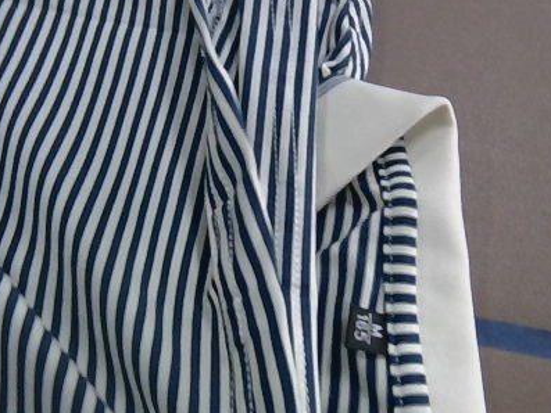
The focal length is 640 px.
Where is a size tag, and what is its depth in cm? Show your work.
Pixel: (367, 326)
Edge pixels: (347, 326), (385, 334)
Size in the image = √((385 - 347)² + (334 - 326)²) = 39 px
Real size ≈ 1.3 cm
Depth = focal length · real size / size in the image = 640 · 1.3 / 39 = 21.3 cm
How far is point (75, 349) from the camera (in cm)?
19.8
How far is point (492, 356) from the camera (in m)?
0.212
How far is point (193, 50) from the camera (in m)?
0.241
